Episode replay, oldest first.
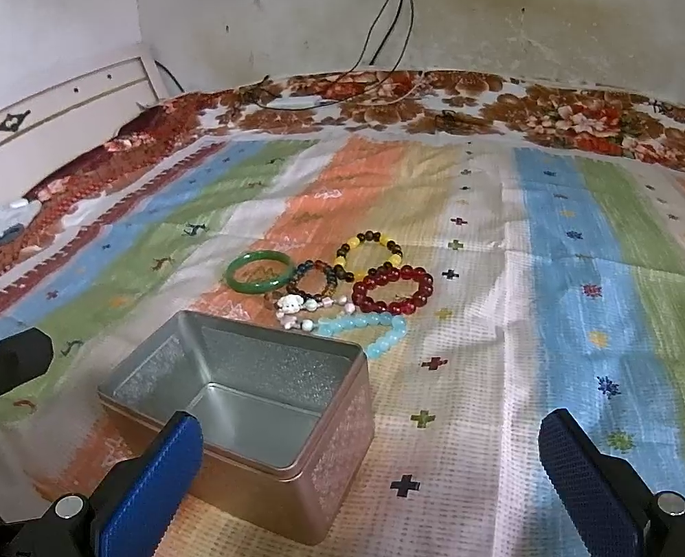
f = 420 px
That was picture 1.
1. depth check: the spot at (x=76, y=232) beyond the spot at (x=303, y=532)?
Yes.
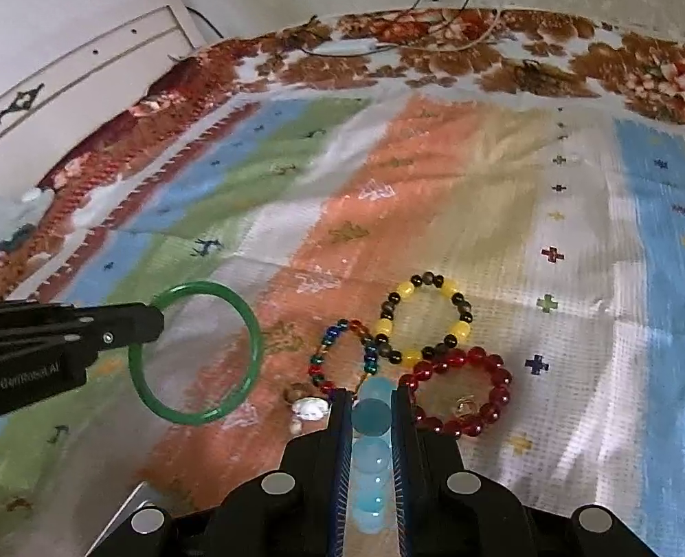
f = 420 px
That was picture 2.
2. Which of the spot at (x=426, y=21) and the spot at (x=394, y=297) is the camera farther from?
The spot at (x=426, y=21).
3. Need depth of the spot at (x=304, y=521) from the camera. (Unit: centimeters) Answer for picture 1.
18.1 cm.
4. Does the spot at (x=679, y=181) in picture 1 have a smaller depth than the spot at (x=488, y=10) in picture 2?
Yes.
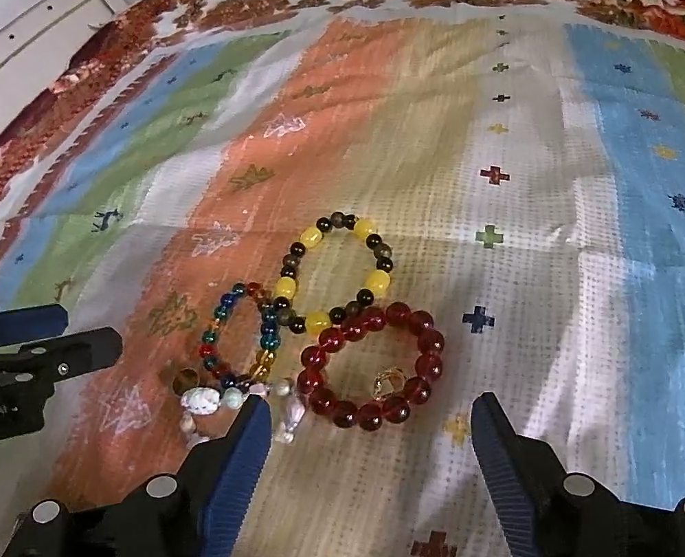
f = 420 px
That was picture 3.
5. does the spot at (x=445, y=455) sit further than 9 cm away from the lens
Yes.
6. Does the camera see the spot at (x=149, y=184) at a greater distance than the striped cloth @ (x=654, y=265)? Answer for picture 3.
Yes.
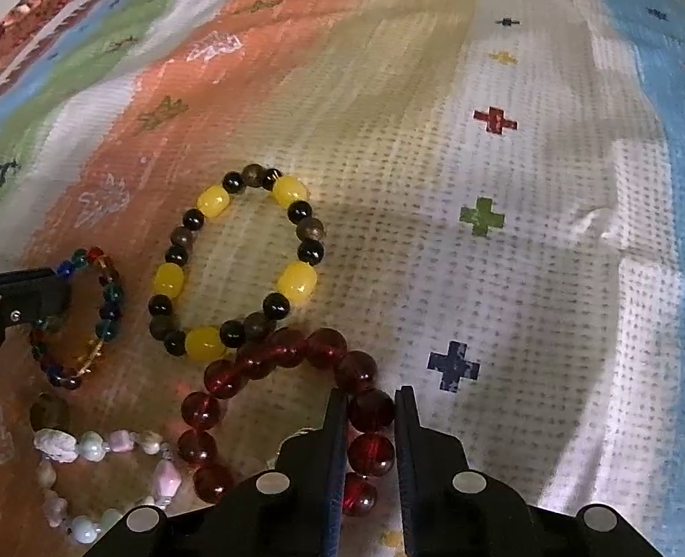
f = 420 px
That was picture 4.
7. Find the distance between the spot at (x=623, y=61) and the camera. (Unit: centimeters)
19.0 cm.
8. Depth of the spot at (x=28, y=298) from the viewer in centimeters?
14.8 cm.
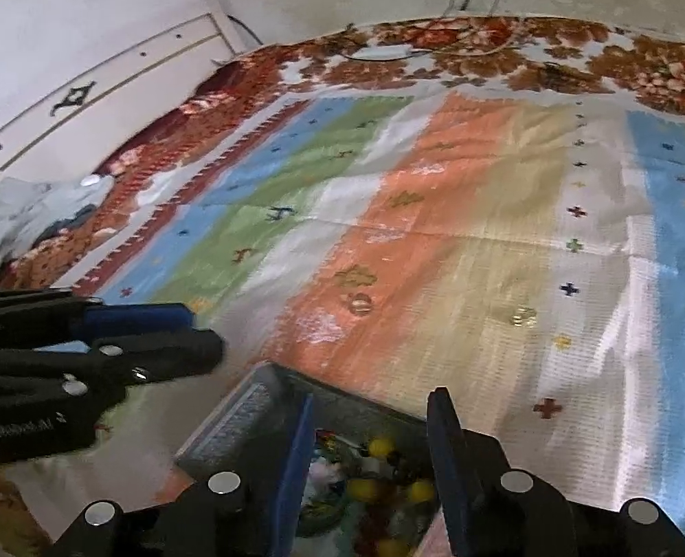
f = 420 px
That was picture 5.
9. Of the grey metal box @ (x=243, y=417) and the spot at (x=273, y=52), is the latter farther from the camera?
Yes.
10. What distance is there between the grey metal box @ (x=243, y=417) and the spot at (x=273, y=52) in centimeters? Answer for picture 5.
115.0 cm.
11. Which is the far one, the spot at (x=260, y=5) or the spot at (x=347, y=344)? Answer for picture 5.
The spot at (x=260, y=5).
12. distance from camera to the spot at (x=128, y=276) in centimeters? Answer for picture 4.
17.2 cm.
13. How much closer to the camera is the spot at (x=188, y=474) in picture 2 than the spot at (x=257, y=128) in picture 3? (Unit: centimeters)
13.3 cm.
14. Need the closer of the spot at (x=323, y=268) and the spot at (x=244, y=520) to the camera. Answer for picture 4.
The spot at (x=244, y=520).
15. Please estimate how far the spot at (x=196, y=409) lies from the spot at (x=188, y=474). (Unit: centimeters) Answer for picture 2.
5.0 cm.
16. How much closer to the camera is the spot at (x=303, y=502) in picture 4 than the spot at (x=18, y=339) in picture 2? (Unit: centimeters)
5.0 cm.
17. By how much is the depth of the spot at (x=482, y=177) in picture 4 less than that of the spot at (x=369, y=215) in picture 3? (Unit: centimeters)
11.3 cm.
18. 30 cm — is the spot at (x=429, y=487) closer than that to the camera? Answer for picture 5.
Yes.
